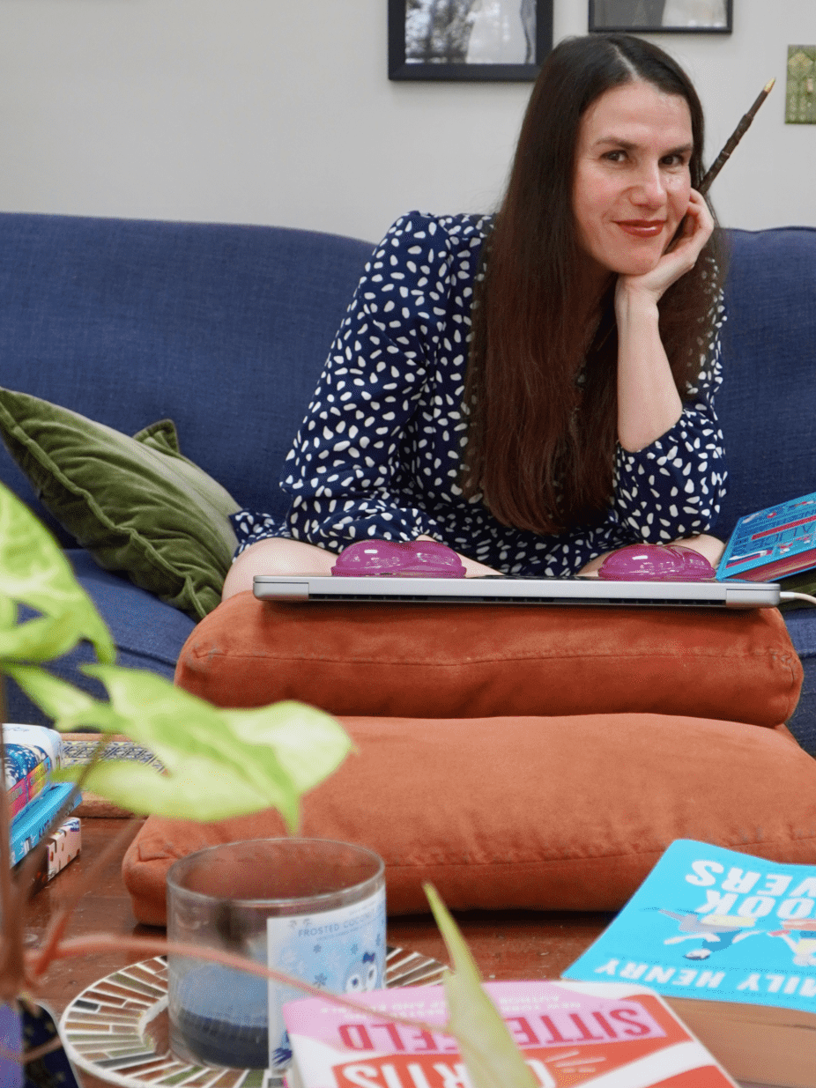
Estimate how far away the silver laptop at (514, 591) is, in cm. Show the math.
Edge pixels: (252, 587), (780, 594)
Actual span ≈ 34.7 cm
Apparent span = √((780 - 252)² + (594 - 587)²) = 528 px
Focal length ≈ 1450 px
Depth = focal length · actual span / apparent span = 1450 · 34.7 / 528 = 95.3 cm
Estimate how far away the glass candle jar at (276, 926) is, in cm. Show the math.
Edge pixels: (275, 838), (275, 1068)
Actual span ≈ 9.0 cm
Apparent span = 1068 - 838 = 230 px
Depth = focal length · actual span / apparent span = 1450 · 9.0 / 230 = 56.7 cm
